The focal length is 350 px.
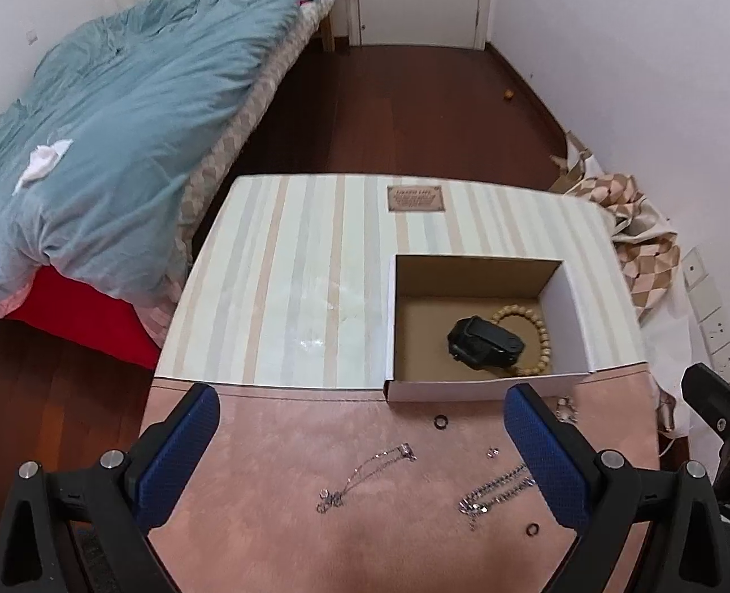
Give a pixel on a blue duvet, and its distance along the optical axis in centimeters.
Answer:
(103,139), 34.0 centimeters

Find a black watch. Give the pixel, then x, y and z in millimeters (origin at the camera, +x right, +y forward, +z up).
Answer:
(485, 343), at (107, 295, -42)

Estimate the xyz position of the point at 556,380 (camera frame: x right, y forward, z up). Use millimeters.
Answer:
(163, 258, -72)

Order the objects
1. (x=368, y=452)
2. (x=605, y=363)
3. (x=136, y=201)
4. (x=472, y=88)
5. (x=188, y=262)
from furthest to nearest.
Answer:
(x=472, y=88), (x=188, y=262), (x=136, y=201), (x=605, y=363), (x=368, y=452)

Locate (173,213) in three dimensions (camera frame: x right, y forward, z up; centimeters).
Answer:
(-27.3, 43.2, 11.7)

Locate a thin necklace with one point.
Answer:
[366, 472]

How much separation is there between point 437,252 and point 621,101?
1.01 meters

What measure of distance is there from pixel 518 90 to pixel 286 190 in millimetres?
1755

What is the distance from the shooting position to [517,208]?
0.44m

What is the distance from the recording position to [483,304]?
1.195 ft

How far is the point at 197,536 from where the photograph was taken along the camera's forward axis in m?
0.24

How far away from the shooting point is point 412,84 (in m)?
1.55

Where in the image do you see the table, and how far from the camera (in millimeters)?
[290,269], 398 millimeters

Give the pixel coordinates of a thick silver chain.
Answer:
(496,489)

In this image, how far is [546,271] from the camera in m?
0.32

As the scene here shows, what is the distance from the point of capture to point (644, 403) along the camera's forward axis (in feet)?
0.95

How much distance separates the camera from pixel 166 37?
86.7 centimetres

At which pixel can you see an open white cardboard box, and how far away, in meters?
(575, 308), 0.282 meters

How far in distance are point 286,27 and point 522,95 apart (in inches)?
52.54

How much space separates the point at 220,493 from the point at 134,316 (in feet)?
1.08

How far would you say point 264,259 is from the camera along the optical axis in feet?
1.34

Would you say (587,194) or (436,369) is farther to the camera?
(587,194)

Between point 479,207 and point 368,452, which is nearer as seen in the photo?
point 368,452
